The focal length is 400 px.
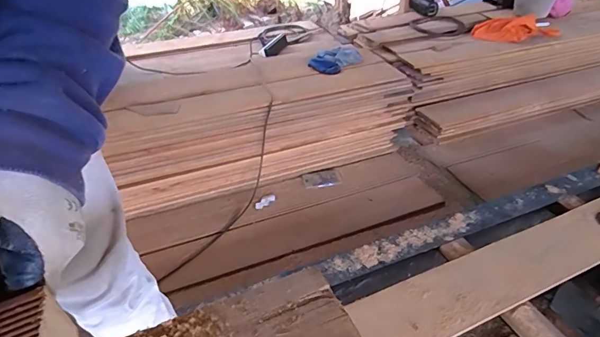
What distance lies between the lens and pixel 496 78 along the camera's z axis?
2.099 meters

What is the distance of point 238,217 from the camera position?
1.539 meters

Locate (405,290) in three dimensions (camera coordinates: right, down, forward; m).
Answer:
(0.291, 0.334, 1.078)

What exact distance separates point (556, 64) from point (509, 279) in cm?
158.8

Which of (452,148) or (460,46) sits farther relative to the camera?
(460,46)

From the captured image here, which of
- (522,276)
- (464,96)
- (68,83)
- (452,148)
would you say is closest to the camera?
(68,83)

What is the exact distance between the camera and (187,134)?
5.102 ft

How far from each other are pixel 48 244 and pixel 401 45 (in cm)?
219.4

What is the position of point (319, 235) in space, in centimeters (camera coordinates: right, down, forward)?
(7.6, 25.6, 151.7)

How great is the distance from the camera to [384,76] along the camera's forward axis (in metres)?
1.851

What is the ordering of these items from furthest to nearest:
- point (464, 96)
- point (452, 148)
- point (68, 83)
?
1. point (464, 96)
2. point (452, 148)
3. point (68, 83)

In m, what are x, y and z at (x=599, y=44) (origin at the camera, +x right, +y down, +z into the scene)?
(1.683, -0.699, 2.185)

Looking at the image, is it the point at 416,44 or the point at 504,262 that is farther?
the point at 416,44

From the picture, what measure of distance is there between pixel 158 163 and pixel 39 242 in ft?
4.432

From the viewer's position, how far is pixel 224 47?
240.4 cm

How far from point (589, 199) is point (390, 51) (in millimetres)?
1232

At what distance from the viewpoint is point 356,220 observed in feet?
5.116

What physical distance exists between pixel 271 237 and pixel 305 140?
18.20 inches

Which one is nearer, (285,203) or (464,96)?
(285,203)

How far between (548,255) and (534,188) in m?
0.385

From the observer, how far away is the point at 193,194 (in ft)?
5.190

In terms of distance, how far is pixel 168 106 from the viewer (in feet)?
5.293

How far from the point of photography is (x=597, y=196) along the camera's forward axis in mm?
1407
